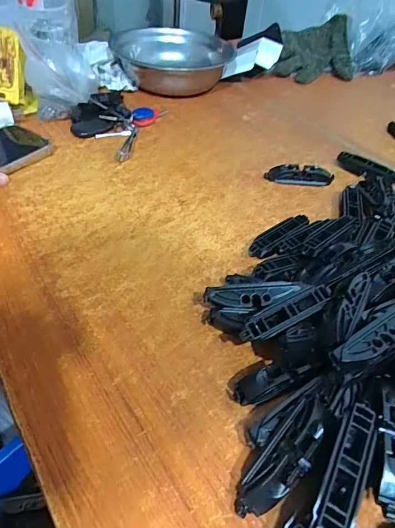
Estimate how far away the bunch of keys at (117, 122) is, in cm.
51.3
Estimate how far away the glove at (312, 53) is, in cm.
69.7
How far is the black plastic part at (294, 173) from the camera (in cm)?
45.2
